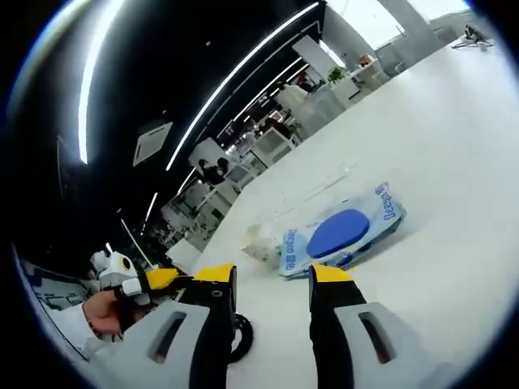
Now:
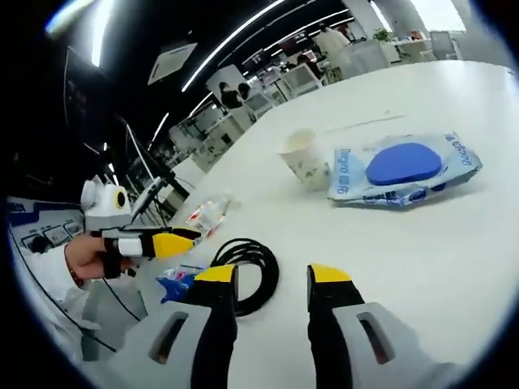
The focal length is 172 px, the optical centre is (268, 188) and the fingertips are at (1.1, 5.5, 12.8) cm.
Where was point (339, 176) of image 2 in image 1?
[286, 256]
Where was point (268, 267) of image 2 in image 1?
[244, 329]
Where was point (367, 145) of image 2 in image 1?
[310, 222]
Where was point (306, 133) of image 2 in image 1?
[255, 227]
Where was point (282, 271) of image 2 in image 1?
[255, 333]
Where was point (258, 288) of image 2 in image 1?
[239, 346]
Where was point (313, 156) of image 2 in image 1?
[262, 245]
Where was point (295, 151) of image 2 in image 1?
[249, 246]
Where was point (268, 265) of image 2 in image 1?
[245, 327]
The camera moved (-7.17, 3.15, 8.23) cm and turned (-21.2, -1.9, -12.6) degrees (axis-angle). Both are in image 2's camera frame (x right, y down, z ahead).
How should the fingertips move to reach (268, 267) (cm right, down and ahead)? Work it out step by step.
Same point in image 1: (244, 329)
Lens distortion: too large to triangulate
Depth by eye ≈ 19.7 cm
Right of the camera ≈ -0.1 cm
Down from the camera ≈ 9.8 cm
From the fingertips = (right, down, depth) − fingertips = (-0.1, 9.8, 19.7) − (1.1, 5.5, 12.8) = (-1.2, 4.3, 6.9) cm
Between the fingers? no
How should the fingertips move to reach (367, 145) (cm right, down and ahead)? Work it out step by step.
Same point in image 1: (310, 222)
Lens distortion: too large to triangulate
Depth by eye ≈ 24.2 cm
Right of the camera ≈ 16.1 cm
Down from the camera ≈ -7.1 cm
From the fingertips = (right, down, depth) − fingertips = (16.1, -7.1, 24.2) − (1.1, 5.5, 12.8) = (15.0, -12.6, 11.4) cm
Between the fingers? no
